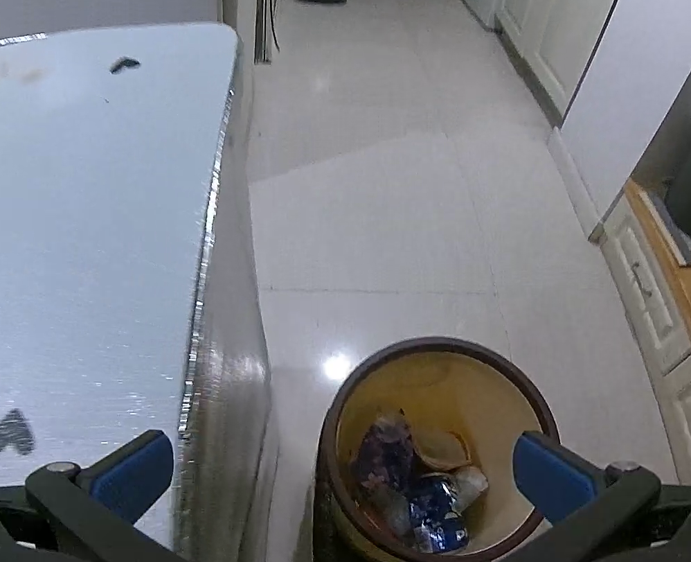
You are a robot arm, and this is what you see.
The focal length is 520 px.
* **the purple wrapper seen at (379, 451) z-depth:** 60.3 centimeters
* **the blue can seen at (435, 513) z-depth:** 58.5 centimeters
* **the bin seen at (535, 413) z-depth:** 52.5 centimeters
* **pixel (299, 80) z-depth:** 175.0 centimeters
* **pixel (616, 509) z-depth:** 7.3 centimeters
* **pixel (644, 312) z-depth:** 119.6 centimeters
